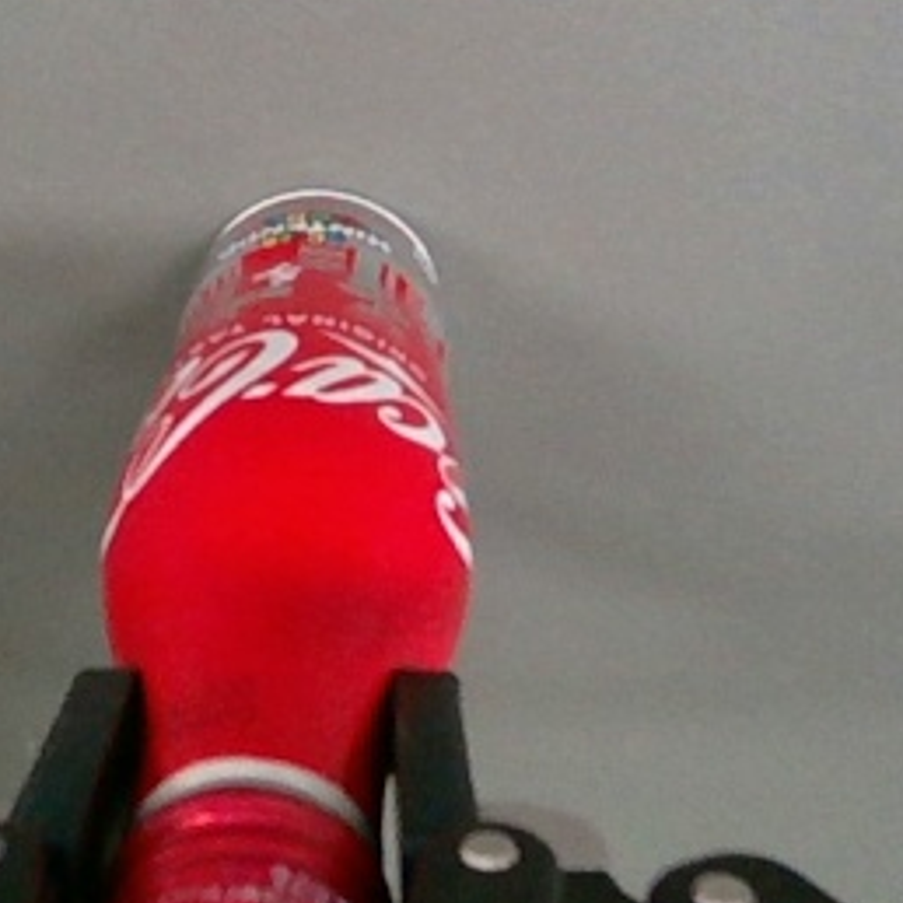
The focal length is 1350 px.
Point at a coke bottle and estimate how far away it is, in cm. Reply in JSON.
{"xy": [288, 533], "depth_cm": 16.3}
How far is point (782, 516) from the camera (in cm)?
30.7
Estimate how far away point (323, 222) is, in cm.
26.4
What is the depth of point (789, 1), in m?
0.270
